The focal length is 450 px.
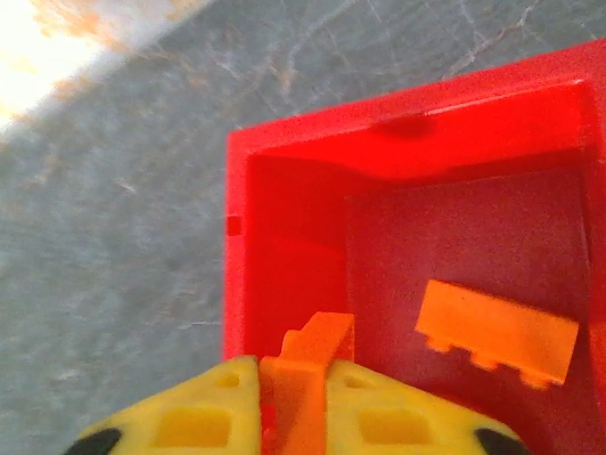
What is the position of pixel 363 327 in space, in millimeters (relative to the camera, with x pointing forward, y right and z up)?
(203, 27, -45)

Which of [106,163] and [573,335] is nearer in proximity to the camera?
[573,335]

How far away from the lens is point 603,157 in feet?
0.332

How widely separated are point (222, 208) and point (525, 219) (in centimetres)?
16.0

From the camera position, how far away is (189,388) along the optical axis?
3.04 inches

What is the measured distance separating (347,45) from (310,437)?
205 mm

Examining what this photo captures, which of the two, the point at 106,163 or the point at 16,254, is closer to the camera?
the point at 106,163

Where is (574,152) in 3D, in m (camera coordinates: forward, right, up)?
(0.153, 0.094, 0.026)

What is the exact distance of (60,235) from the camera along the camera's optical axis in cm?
34.2

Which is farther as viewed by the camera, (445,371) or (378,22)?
(378,22)

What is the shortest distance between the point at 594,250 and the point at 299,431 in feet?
0.420

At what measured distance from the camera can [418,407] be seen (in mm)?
72

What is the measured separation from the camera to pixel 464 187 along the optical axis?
0.618ft

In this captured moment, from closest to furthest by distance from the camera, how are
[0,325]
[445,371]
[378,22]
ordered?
[445,371], [378,22], [0,325]

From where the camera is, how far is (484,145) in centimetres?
14.5

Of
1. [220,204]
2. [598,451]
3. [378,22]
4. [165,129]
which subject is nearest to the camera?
[598,451]

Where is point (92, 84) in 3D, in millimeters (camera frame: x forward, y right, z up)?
(349, -169, 114)

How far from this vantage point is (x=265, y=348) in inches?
6.05

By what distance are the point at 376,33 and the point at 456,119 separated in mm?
121

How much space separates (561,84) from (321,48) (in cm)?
15.7

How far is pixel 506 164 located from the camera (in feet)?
0.542

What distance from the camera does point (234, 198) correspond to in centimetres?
15.4
